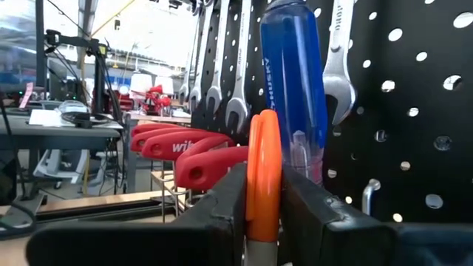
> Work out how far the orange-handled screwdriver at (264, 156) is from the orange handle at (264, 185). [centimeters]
They're about 1.1 centimeters apart.
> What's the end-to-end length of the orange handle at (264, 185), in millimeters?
50 millimeters.
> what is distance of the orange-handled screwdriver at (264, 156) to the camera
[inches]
That's 3.6 inches.
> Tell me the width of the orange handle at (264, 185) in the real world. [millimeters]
That'd be about 13 millimeters.
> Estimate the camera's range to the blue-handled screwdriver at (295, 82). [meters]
The camera is 0.108 meters from the blue-handled screwdriver at (295, 82).
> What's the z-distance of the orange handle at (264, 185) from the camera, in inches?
About 3.5 inches from the camera.
